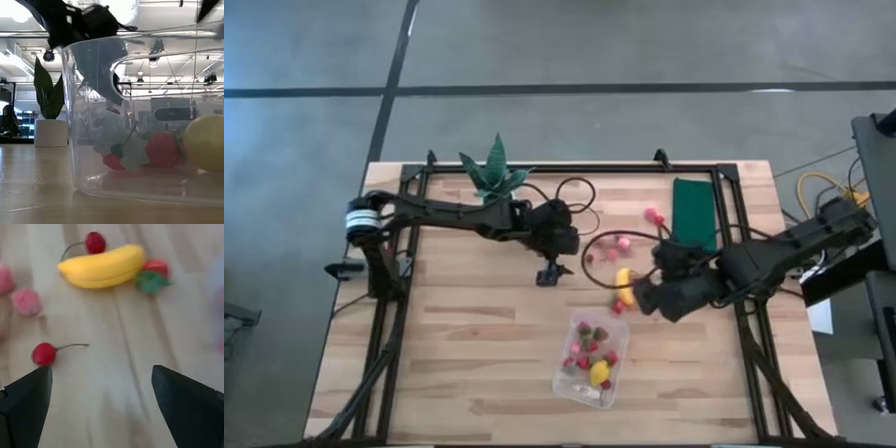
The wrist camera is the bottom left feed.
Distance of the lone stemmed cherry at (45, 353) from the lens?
6.9 inches
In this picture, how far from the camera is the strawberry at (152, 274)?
8.4 inches
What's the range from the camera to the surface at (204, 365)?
8.4 inches
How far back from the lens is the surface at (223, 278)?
10.0 inches
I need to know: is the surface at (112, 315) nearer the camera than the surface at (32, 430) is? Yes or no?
no
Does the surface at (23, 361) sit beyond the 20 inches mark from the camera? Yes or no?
no
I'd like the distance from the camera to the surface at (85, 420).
7.1 inches
